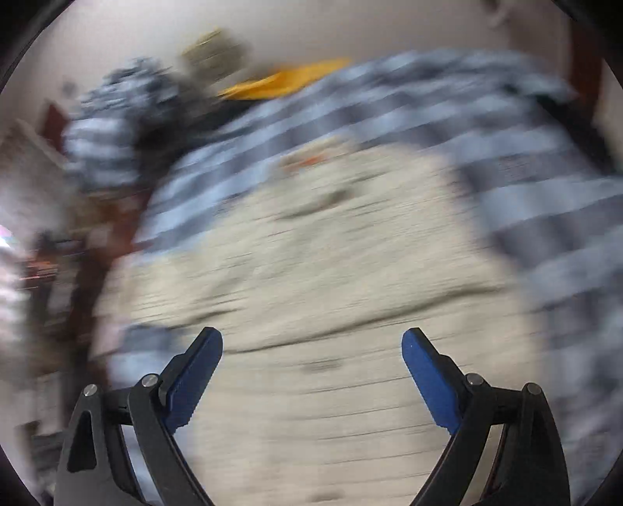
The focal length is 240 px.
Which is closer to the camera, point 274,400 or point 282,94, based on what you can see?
point 274,400

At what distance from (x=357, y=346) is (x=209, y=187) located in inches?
23.41

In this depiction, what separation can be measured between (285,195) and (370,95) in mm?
411

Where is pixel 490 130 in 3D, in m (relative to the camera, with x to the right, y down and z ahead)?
(0.422, -0.317, 0.381)

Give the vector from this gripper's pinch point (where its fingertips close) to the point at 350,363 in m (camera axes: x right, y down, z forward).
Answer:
(0.054, 0.104, 0.190)

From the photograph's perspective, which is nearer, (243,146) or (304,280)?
(304,280)

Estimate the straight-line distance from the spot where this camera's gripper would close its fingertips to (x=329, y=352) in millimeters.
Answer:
227

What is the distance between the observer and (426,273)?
325 millimetres

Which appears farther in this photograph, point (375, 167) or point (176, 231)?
point (176, 231)

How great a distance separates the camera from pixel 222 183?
2.026ft

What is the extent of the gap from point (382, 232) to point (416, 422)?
0.298 m

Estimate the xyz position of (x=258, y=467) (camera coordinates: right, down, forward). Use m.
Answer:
(-0.090, 0.344, 0.291)

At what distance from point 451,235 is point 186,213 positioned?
2.189 ft

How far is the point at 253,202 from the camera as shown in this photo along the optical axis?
53.0 cm

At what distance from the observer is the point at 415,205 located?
1.227 ft

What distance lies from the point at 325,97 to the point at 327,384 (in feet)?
2.422

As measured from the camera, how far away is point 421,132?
0.447 meters

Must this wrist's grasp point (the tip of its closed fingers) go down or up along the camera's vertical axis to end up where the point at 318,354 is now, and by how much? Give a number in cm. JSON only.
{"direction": "down", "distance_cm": 9.6}

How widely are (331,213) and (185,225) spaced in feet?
1.398

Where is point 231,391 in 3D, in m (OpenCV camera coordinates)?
(-0.141, 0.223, 0.362)

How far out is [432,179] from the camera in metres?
0.387

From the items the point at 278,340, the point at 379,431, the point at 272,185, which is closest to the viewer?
the point at 379,431

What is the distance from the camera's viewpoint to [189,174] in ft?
2.398

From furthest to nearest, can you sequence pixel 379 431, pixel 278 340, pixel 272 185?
pixel 272 185 → pixel 278 340 → pixel 379 431

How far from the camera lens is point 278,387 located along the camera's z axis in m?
0.339

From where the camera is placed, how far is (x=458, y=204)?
0.353 metres

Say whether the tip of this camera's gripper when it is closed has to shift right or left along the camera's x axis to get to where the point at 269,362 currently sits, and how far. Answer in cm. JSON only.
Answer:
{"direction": "left", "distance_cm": 7.0}
